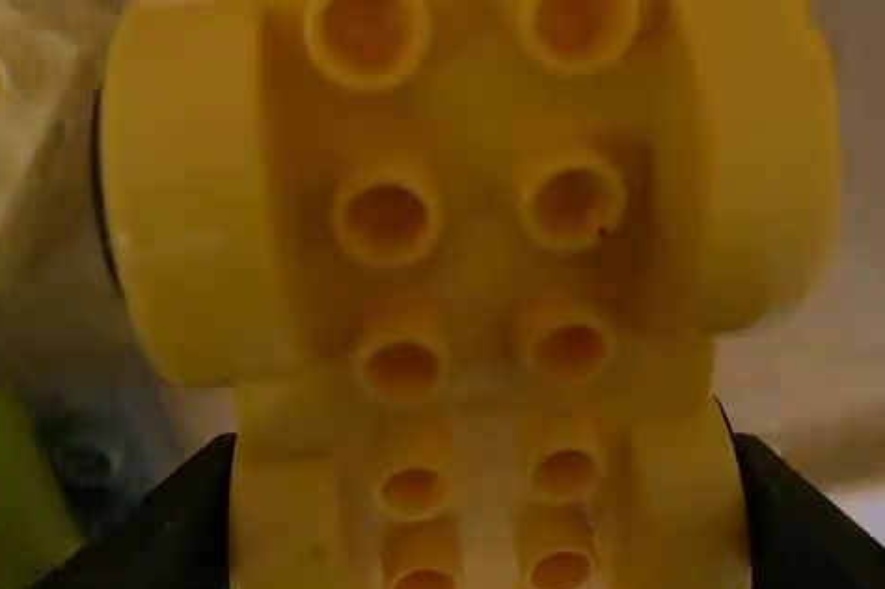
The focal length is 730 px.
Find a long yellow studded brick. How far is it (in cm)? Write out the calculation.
Pixel: (472, 118)
Endpoints: (127, 298), (817, 268)
Span in the image = √((817 - 127)² + (298 - 268)²) = 691 px
True span ≈ 5.7 cm
Depth = focal length · true span / span in the image = 730 · 5.7 / 691 = 6.0 cm
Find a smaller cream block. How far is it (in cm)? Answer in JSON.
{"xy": [13, 153], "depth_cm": 8.7}
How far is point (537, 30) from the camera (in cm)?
6.0
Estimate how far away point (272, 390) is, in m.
0.073
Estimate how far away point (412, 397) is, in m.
0.070
